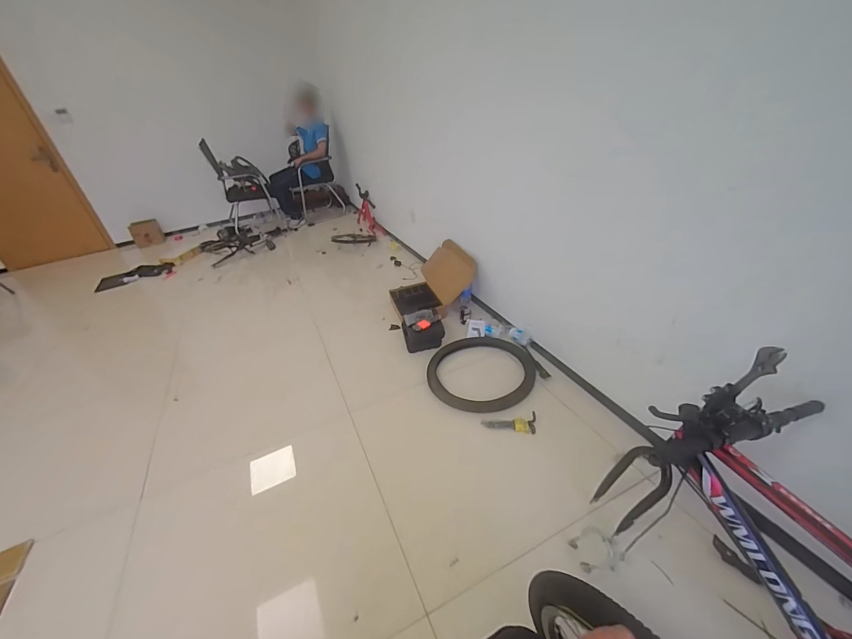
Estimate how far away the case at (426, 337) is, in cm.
187.1
